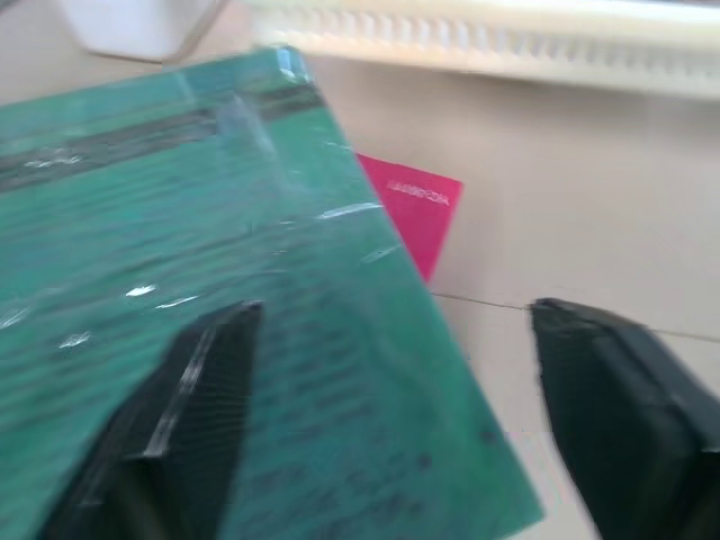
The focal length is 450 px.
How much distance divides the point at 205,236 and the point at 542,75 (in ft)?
0.623

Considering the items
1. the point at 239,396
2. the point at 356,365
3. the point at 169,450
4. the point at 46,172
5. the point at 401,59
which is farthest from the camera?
the point at 401,59

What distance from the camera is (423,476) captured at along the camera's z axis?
0.101m

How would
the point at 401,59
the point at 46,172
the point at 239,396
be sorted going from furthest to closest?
1. the point at 401,59
2. the point at 46,172
3. the point at 239,396

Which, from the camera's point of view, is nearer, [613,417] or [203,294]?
[613,417]

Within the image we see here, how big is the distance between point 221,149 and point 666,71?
0.217 metres

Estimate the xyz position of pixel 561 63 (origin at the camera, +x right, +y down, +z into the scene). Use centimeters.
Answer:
(10.5, -10.2, 21.9)

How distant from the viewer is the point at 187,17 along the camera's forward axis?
0.296 m

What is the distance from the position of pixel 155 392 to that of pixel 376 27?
20.3 cm

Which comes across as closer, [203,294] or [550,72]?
[203,294]

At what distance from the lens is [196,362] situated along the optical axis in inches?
2.76

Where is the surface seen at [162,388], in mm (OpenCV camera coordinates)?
(-28, 18, 65)

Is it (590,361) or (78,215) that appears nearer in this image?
(590,361)

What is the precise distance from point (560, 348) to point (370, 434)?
49 mm

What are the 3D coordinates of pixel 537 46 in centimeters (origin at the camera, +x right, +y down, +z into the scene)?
(8.9, -10.7, 21.2)

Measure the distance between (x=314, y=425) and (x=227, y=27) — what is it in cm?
33.0

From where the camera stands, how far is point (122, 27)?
0.294m

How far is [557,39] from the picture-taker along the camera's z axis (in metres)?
0.207

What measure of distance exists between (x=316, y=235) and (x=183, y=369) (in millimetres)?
87

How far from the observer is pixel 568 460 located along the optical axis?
0.079 m

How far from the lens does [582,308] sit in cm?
8.8

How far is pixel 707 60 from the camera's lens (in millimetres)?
207

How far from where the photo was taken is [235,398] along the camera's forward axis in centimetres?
8.1
